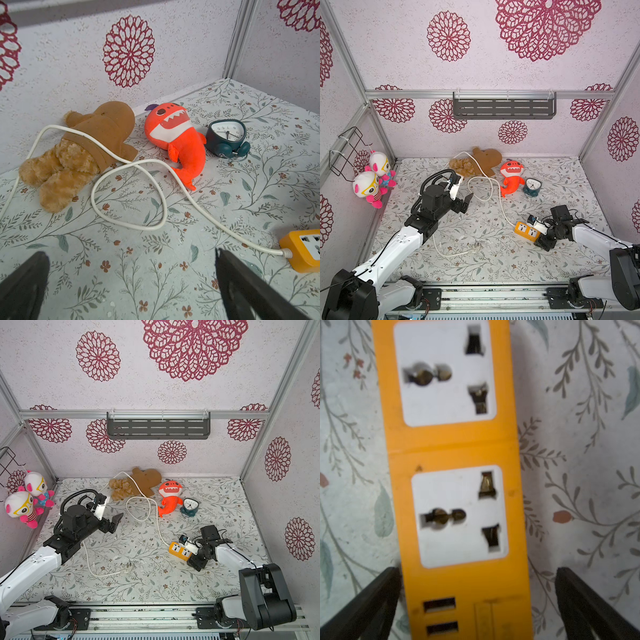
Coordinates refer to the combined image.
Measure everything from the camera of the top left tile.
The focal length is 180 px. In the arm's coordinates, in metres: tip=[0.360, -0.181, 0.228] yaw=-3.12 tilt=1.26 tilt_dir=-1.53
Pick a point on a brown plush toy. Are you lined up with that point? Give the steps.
Brown plush toy: at (88, 150)
Going straight down, the gripper lands at: (149, 317)
Error right in the picture: about -0.110 m
Error up in the picture: about 0.237 m
Picture right, in the arm's axes = (cos(yaw), sin(yaw)) = (cos(-3.12), sin(-3.12)) = (-1.000, -0.022)
Picture up, in the arm's axes = (-sin(yaw), cos(yaw)) = (0.022, -1.000)
Move = error right * picture right + error up * picture up = -0.110 * (-1.000, -0.022) + 0.237 * (0.022, -1.000) = (0.115, -0.235) m
New position = tip + move = (0.360, -0.181) + (0.115, -0.235) = (0.475, -0.416) m
Distance to move = sqrt(0.115^2 + (-0.235)^2) = 0.262 m
Lined up (within 0.02 m)? 0.262 >= 0.02, so no
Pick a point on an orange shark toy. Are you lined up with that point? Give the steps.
Orange shark toy: at (182, 141)
Going straight down, the gripper lands at: (149, 317)
Error right in the picture: about 0.088 m
Error up in the picture: about 0.278 m
Picture right, in the arm's axes = (cos(yaw), sin(yaw)) = (cos(-3.12), sin(-3.12)) = (-1.000, -0.022)
Picture up, in the arm's axes = (-sin(yaw), cos(yaw)) = (0.022, -1.000)
Move = error right * picture right + error up * picture up = 0.088 * (-1.000, -0.022) + 0.278 * (0.022, -1.000) = (-0.082, -0.280) m
New position = tip + move = (0.360, -0.181) + (-0.082, -0.280) = (0.278, -0.461) m
Distance to move = sqrt((-0.082)^2 + (-0.280)^2) = 0.292 m
Lined up (within 0.02 m)? 0.292 >= 0.02, so no
